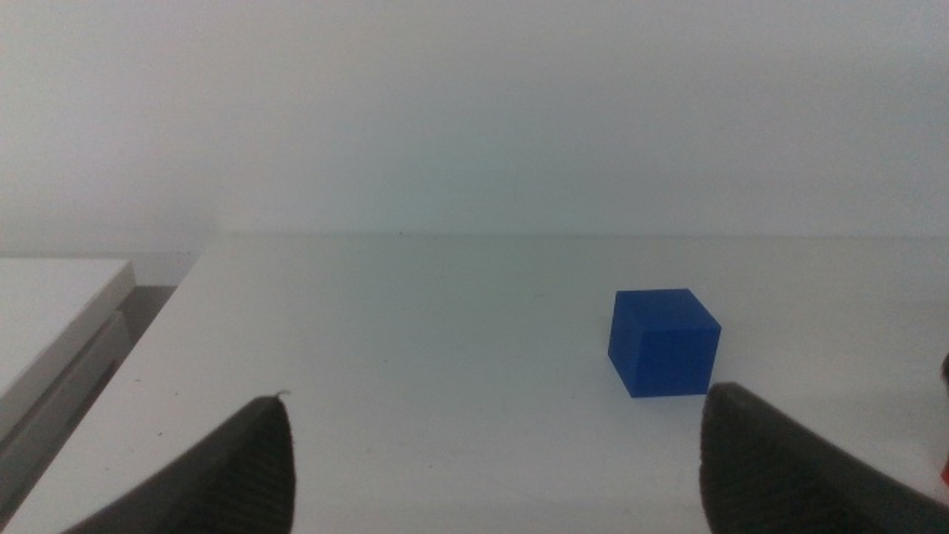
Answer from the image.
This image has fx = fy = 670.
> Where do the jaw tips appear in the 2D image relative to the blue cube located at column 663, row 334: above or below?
below
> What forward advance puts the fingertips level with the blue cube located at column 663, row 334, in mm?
266 millimetres
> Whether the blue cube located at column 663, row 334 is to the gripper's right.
yes
